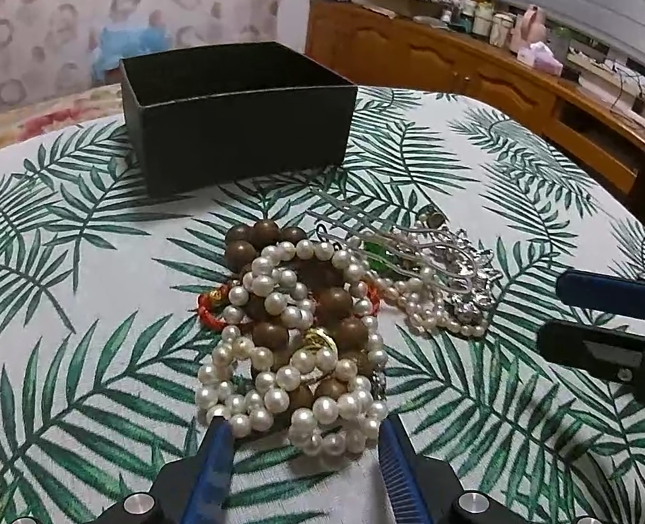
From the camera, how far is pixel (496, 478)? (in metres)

Around 0.122 metres.

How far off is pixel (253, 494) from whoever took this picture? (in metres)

It's about 0.110 metres away.

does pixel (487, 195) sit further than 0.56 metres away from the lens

no

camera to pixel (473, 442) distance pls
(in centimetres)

13.3 centimetres or so.

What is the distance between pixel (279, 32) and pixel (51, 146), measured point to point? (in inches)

I get 84.4 inches.

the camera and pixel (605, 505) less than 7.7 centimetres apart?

no

